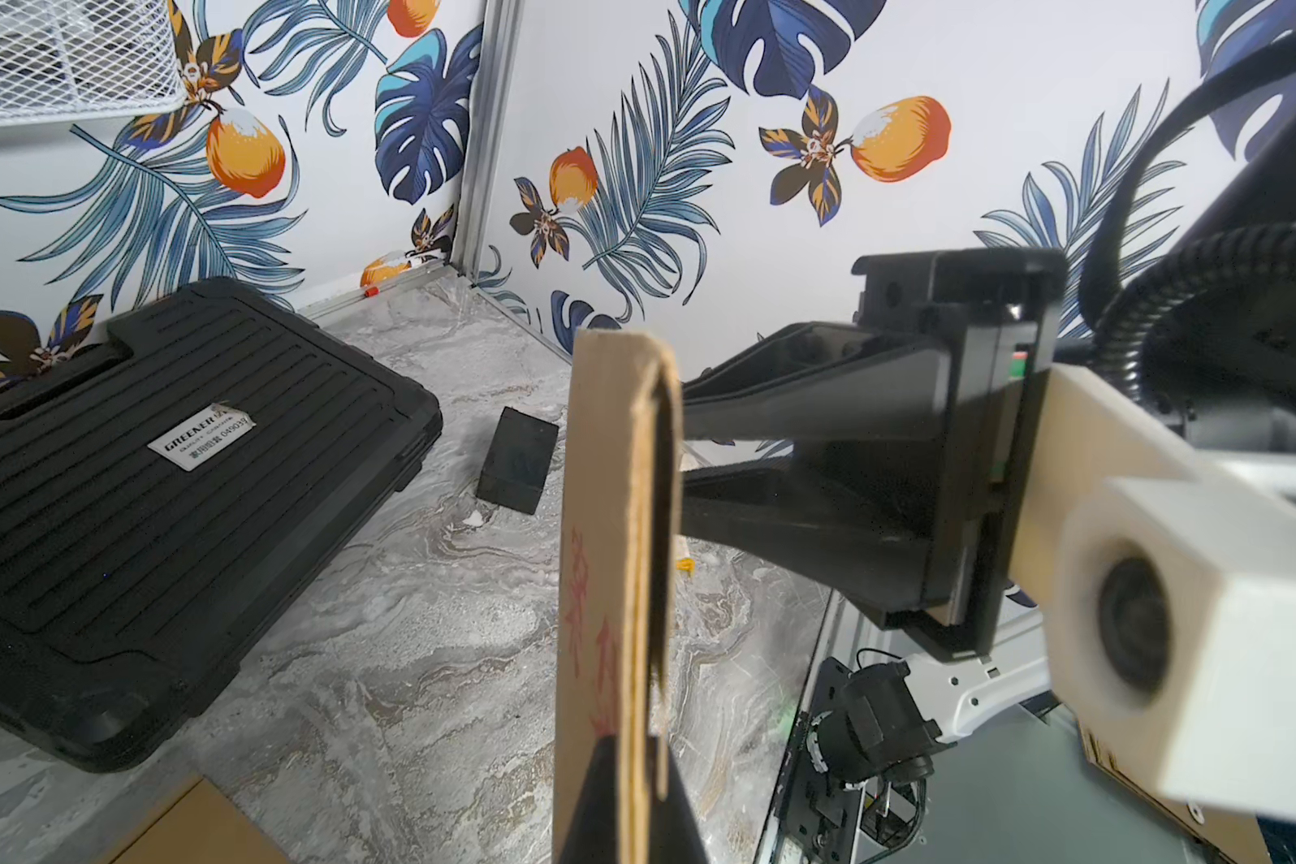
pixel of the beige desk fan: not in this picture
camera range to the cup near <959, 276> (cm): not in the image
small black box position in the image: <520, 460>
black ribbed case position in the image: <124, 507>
